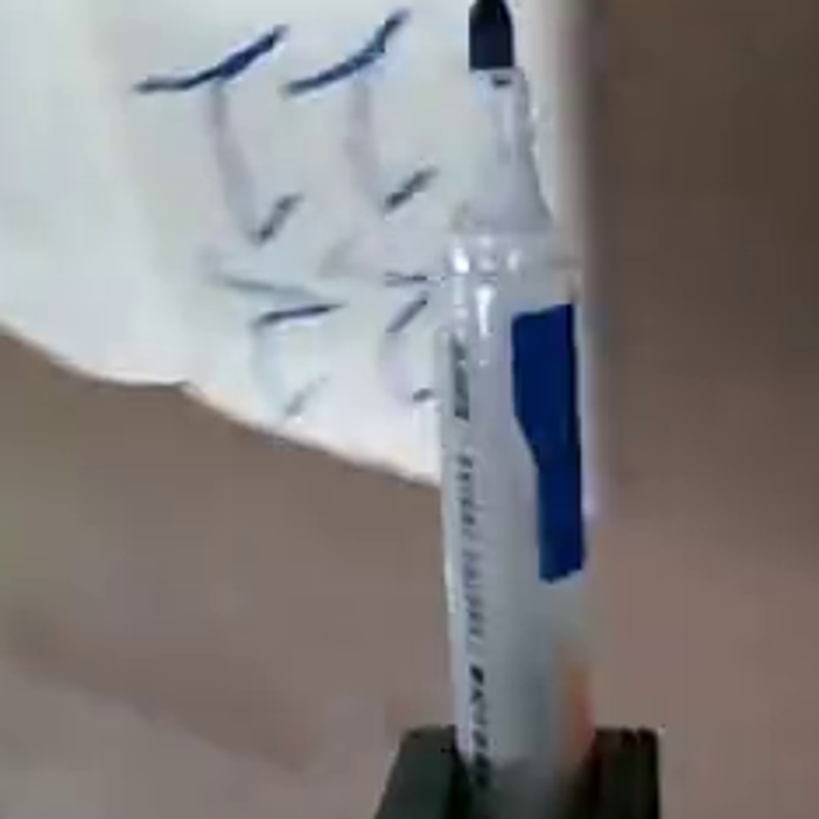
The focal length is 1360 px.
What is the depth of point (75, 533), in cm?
55.7
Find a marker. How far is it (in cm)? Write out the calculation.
Position in the image: (512, 488)
Endpoints: (447, 571), (584, 566)
Apparent size = sqrt((584 - 447)**2 + (571 - 566)**2) = 137 px
Real size ~ 1.4 cm
Depth = focal length * real size / apparent size = 1360 * 1.4 / 137 = 13.9 cm
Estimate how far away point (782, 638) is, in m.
0.370
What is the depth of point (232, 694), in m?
0.564
